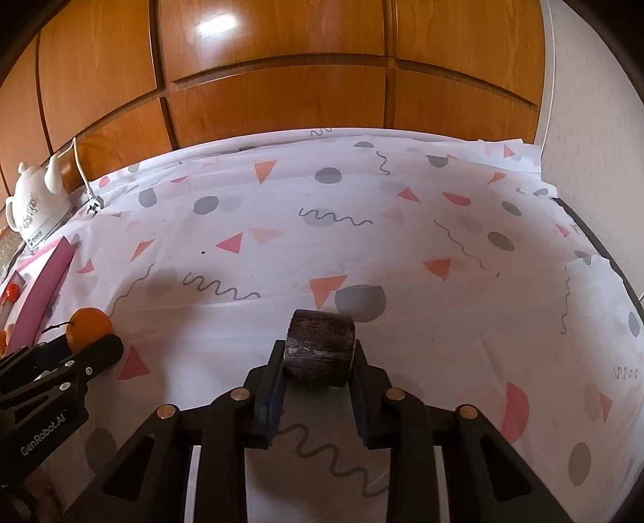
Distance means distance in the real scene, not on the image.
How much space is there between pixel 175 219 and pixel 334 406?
244 mm

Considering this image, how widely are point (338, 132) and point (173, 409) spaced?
1.333 ft

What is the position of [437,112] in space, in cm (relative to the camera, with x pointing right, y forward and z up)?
(21.8, 33.0, 30.4)

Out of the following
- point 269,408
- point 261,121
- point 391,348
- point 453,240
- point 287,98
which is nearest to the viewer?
point 269,408

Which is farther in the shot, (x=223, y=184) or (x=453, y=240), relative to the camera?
(x=223, y=184)

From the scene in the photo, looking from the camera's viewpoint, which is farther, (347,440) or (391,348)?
(391,348)

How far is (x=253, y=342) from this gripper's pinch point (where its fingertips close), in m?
0.037

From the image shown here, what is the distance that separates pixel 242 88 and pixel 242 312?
375mm

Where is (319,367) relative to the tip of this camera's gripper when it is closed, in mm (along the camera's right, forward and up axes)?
(0, -30, 1)

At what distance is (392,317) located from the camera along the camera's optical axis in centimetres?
14.2

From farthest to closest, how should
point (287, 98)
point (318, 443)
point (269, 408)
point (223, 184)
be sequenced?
1. point (287, 98)
2. point (223, 184)
3. point (318, 443)
4. point (269, 408)

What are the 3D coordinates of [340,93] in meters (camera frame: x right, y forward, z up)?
(0.040, 0.318, 0.307)

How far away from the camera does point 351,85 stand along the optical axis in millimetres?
308

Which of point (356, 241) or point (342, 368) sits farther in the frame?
point (356, 241)

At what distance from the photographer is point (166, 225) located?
9.05 inches

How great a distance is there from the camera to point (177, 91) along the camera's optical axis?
0.932 feet

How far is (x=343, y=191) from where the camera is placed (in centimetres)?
24.7

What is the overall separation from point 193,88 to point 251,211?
0.299 metres

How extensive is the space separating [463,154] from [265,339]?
1.399ft

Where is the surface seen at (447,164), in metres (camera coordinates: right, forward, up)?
(0.161, 0.250, 0.143)

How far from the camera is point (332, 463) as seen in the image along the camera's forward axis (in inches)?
3.46

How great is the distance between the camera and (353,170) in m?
0.263

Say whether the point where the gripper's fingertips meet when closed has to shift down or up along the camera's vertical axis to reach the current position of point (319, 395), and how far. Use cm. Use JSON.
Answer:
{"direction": "down", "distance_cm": 2.0}

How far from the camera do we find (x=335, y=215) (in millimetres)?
221

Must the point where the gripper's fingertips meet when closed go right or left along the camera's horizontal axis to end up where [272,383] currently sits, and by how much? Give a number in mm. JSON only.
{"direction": "left", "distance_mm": 18}

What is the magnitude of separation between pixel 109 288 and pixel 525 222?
456mm

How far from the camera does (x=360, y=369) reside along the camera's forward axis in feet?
0.317
